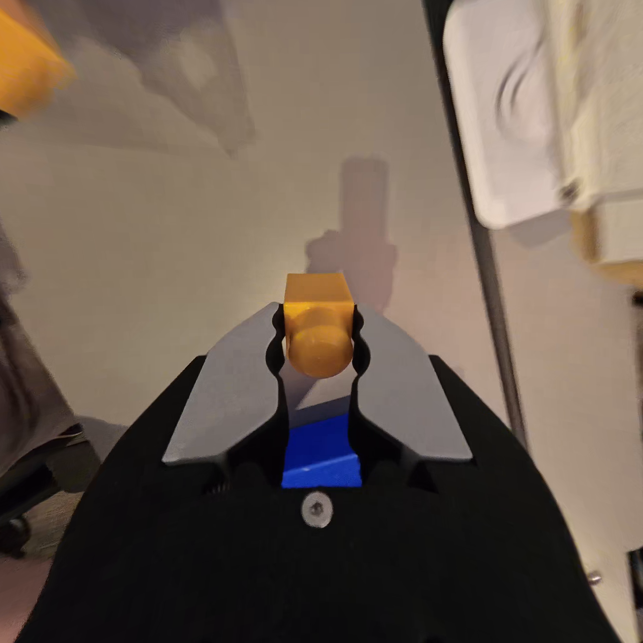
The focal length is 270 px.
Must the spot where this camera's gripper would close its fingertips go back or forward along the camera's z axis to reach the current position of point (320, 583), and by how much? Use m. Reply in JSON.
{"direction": "back", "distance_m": 0.104}

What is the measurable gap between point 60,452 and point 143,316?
0.398 m

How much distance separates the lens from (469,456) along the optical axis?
63 mm

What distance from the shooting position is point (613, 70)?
0.159 m

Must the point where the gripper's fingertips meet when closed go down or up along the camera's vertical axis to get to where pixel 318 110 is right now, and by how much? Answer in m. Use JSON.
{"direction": "up", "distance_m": 0.225}

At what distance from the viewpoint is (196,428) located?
0.069 m

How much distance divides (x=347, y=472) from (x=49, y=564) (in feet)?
1.351

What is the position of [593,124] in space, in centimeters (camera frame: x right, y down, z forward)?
(17.5, -12.7, 17.4)

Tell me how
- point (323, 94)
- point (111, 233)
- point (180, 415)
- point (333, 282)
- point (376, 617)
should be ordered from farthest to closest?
point (111, 233), point (323, 94), point (333, 282), point (180, 415), point (376, 617)

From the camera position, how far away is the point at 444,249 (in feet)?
1.088

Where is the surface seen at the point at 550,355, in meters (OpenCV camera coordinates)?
(0.309, 0.046, 0.363)

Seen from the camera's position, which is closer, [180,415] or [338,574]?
[338,574]

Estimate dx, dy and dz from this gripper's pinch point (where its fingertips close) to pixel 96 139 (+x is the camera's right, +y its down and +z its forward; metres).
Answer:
(-0.250, -0.197, 0.156)

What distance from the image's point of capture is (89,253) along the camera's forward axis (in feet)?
1.082

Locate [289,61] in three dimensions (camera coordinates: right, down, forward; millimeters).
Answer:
(-34, -275, 285)

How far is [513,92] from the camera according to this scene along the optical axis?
0.938 ft

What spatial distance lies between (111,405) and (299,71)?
1.563ft

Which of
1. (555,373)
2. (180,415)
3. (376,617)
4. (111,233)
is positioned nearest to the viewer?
(376,617)

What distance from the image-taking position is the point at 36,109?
294 millimetres

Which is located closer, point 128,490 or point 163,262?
point 128,490

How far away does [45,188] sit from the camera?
0.313 m

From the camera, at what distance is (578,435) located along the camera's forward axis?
15.37 inches

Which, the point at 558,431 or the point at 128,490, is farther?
the point at 558,431

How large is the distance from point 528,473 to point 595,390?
0.463 metres

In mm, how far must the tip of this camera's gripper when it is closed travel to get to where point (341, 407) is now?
268

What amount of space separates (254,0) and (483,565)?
17.34 inches

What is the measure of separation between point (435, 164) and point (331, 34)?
0.561 ft
